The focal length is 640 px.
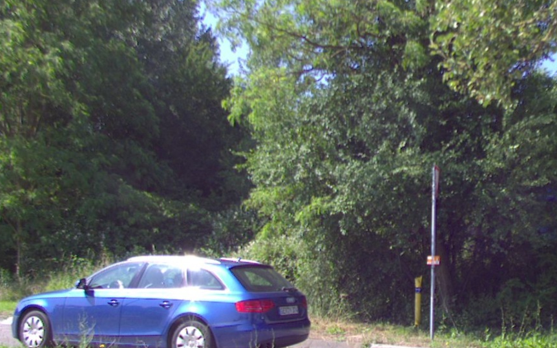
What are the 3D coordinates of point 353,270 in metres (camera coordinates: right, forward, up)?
(1.79, 15.10, -2.21)

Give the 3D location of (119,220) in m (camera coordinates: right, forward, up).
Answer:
(-5.28, 22.28, -1.54)

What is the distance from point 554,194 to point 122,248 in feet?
46.9

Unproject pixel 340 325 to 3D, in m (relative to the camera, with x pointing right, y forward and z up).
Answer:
(0.75, 7.61, -1.76)

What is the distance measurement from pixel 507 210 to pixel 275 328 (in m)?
5.65

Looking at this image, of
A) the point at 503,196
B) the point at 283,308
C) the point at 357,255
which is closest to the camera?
the point at 283,308

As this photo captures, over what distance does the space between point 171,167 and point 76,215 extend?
7.27m

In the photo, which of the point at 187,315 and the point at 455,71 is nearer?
the point at 455,71

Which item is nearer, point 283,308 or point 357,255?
point 283,308

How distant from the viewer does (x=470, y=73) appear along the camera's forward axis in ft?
12.8

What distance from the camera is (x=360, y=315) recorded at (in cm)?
847

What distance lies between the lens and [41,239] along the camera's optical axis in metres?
24.9

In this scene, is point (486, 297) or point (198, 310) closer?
point (198, 310)

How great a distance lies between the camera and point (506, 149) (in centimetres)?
1117

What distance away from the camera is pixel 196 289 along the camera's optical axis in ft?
27.7

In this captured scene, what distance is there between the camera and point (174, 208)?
2330 cm

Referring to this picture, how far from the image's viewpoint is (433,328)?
34.0 ft

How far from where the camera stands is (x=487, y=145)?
12.6 meters

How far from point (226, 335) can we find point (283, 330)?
75 centimetres

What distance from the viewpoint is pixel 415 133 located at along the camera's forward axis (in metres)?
11.8

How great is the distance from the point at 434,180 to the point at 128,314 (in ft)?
17.6

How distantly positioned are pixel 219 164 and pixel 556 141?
20327mm

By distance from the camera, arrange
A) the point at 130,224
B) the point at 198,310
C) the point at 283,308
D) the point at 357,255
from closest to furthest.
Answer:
the point at 283,308
the point at 198,310
the point at 357,255
the point at 130,224
